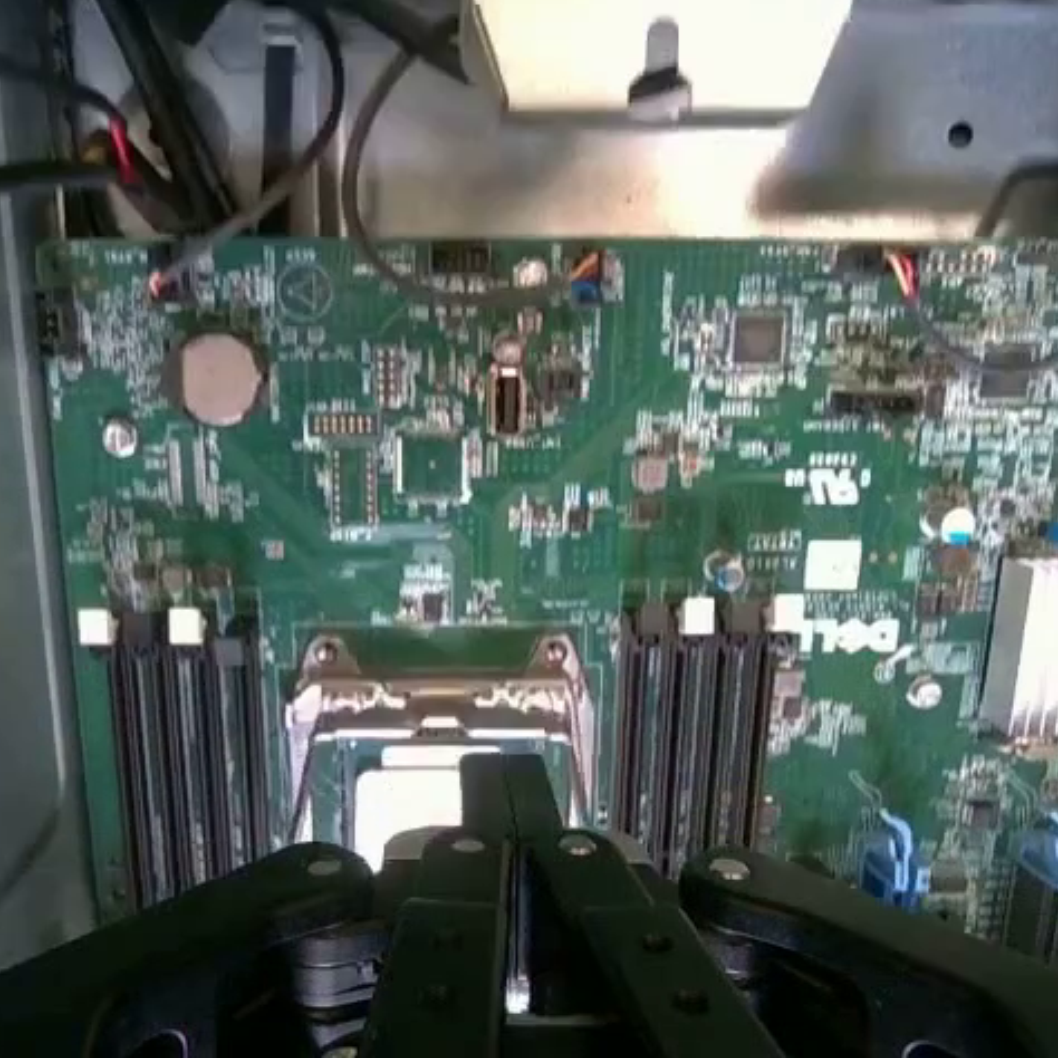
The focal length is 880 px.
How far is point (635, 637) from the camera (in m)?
0.199
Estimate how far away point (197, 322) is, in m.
0.197
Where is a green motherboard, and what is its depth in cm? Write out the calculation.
Position in the image: (342, 489)
Edge pixels: (66, 586), (999, 590)
Span in the image = sqrt((999 - 66)**2 + (590 - 586)**2) = 933 px
Actual span ~ 22.6 cm
Depth = focal length * actual span / span in the image = 880 * 22.6 / 933 = 21.3 cm
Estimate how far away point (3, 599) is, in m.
0.187
